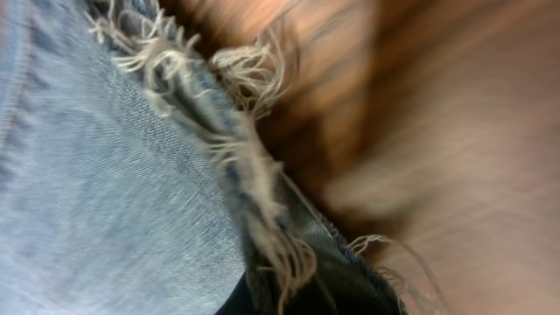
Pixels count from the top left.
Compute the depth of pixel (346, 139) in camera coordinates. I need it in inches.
About 3.2 inches
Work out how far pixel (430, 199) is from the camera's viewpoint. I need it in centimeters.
About 8.7 centimeters
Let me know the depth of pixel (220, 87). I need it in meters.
About 0.073 meters
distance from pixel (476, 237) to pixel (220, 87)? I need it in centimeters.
About 9.1 centimeters
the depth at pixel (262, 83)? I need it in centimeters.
About 7.3 centimeters
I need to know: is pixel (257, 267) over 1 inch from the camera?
Yes
